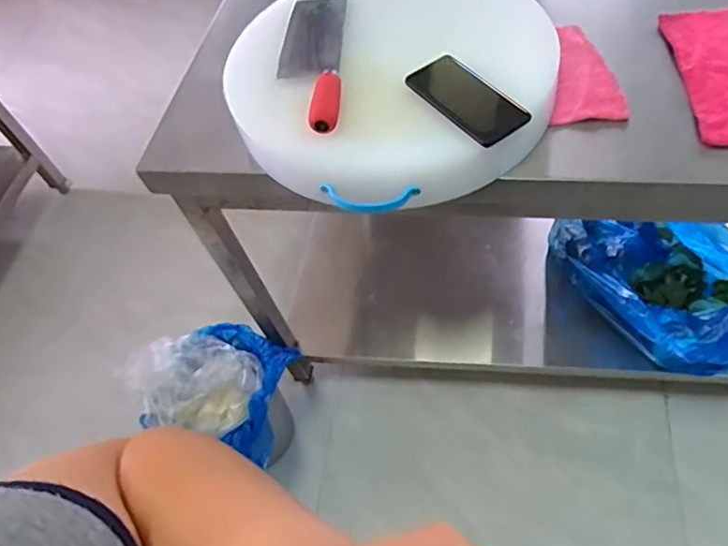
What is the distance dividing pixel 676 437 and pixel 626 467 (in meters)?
0.136

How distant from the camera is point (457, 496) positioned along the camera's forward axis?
130.8cm

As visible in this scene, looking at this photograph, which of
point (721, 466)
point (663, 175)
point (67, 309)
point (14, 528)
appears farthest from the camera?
point (67, 309)

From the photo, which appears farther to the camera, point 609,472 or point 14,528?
point 609,472

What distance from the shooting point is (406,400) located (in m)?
1.365

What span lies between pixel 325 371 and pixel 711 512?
94.2cm

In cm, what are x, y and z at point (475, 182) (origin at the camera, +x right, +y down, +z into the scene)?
(14.3, -11.5, 71.3)

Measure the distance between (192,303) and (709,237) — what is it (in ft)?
4.098

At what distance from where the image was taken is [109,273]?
5.903ft

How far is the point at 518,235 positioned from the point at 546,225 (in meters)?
0.072

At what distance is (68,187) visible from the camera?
2.075 metres

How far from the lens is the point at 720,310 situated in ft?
3.429

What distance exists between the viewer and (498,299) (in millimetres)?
1400

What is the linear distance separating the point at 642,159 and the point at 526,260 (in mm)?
654

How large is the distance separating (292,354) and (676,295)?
0.836m

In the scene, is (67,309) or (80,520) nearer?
(80,520)

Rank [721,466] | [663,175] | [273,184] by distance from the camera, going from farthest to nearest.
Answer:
1. [721,466]
2. [273,184]
3. [663,175]

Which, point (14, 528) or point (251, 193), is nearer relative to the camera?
point (14, 528)

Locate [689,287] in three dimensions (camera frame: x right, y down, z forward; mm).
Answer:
(719, 33, 1184)

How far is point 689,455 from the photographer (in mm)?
1224

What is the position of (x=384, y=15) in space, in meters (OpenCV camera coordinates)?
(0.033, -0.367, 0.819)

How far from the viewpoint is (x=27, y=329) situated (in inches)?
68.07

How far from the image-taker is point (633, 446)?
1259 millimetres
